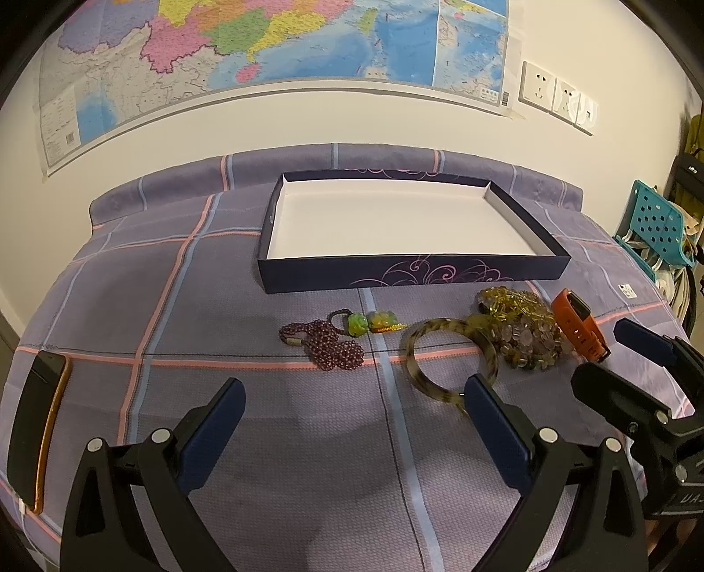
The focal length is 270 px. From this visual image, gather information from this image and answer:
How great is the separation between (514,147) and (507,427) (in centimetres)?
53.4

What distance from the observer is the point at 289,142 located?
1.175 ft

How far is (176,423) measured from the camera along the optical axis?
12.3 cm

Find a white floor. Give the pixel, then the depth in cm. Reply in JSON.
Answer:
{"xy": [396, 220], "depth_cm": 28.2}

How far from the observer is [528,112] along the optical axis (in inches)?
13.05

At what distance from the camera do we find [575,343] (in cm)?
14.6

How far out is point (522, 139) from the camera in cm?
37.3

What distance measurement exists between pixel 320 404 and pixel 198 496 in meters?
0.089

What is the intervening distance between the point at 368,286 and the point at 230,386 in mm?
138

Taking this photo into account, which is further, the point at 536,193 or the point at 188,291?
the point at 536,193

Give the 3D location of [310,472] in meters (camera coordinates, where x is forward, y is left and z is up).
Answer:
(0.115, 0.021, -0.085)

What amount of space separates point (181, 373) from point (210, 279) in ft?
0.299

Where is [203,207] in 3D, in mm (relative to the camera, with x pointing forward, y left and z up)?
(296, 196, 127)

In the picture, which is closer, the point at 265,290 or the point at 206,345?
the point at 206,345

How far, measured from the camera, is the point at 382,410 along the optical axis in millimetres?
142

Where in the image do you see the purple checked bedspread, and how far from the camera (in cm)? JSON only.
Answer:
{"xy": [293, 455], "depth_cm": 12.1}

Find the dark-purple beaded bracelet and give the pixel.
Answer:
[327, 346]

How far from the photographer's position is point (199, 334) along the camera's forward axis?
0.554 feet

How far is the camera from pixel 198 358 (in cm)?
15.6

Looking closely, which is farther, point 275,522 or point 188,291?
point 188,291
